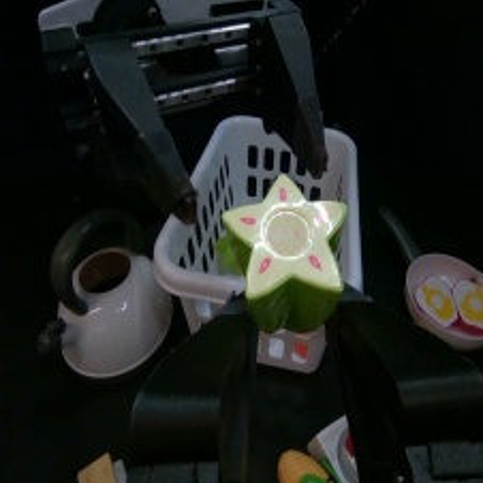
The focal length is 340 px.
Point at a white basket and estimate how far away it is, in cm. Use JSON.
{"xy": [240, 163], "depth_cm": 52.0}
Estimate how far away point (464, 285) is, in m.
0.442
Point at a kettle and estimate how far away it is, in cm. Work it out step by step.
Position in the image: (112, 315)
Edge pixels: (55, 285), (171, 304)
Apparent size = √((171 - 55)² + (304 - 285)²) = 118 px
True size ≈ 11.8 cm
Distance from the camera = focal length · true size / apparent size = 340 · 11.8 / 118 = 34.0 cm
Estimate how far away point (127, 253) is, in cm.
37.3
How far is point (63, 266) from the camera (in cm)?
30.7
